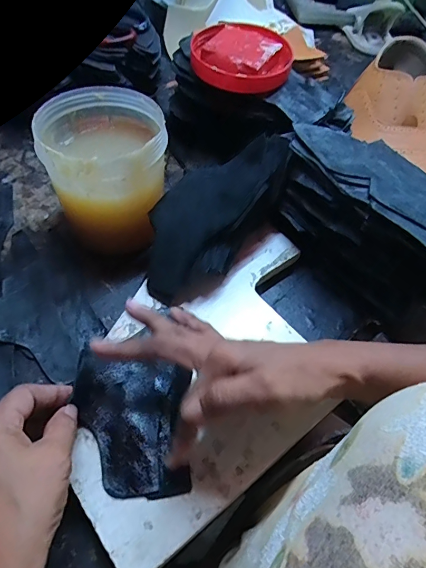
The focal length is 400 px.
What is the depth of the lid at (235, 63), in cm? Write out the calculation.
Edges: (189, 58), (293, 58)
Physical size ~ 12.3 cm
Size in pixels = 293 - 189 = 104 px
Distance = focal length * physical size / size in pixels = 400 * 12.3 / 104 = 47.3 cm
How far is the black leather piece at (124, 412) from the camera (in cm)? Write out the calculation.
Edges: (131, 360), (131, 498)
Physical size ~ 10.6 cm
Size in pixels = 498 - 360 = 138 px
Distance = focal length * physical size / size in pixels = 400 * 10.6 / 138 = 30.7 cm
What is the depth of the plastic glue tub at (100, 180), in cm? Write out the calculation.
Edges: (105, 85), (105, 253)
Physical size ~ 17.5 cm
Size in pixels = 253 - 85 = 168 px
Distance = focal length * physical size / size in pixels = 400 * 17.5 / 168 = 41.7 cm
